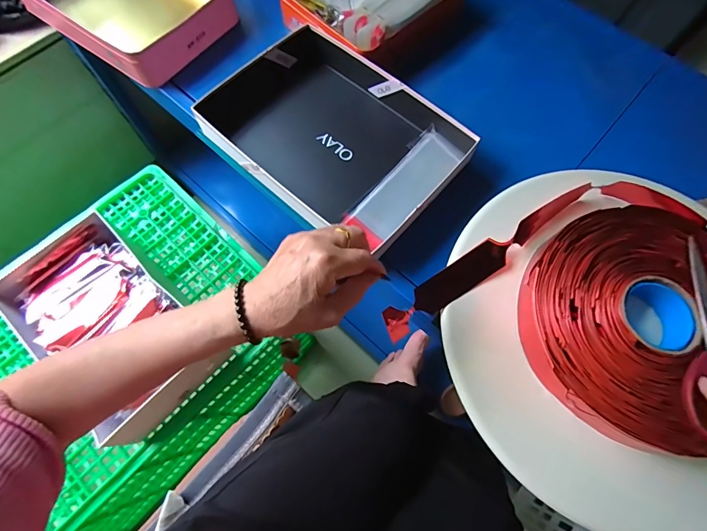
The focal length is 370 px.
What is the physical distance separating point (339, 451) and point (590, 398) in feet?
1.071

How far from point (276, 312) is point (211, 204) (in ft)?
3.254

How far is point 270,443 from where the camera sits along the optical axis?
508mm

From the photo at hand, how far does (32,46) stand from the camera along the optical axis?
2.556ft

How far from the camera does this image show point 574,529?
2.042ft

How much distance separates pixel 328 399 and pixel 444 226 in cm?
30.4

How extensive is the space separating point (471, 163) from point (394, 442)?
0.406m

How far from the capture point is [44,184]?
3.563 ft

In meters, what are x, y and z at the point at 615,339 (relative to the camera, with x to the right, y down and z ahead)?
(0.260, 0.074, 0.369)

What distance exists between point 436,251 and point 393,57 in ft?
0.937

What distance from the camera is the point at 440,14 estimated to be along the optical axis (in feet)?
1.842

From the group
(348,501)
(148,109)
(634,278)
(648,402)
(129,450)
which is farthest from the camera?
(148,109)

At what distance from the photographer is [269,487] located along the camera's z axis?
481mm

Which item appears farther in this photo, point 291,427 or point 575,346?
point 291,427

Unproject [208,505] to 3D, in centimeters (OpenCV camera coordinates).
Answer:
(-17.3, 28.7, 44.7)

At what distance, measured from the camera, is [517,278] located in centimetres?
43.9

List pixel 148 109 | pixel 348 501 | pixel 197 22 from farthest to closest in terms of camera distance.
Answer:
pixel 148 109 > pixel 197 22 > pixel 348 501

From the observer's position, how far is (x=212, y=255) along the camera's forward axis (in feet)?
2.402

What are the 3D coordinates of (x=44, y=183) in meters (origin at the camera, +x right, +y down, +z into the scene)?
(-0.897, -0.237, 1.083)

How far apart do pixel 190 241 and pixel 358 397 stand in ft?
1.458

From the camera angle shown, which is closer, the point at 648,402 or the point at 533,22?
the point at 648,402

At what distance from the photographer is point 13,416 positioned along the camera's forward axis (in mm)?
253

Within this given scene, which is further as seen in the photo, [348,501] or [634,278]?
[348,501]
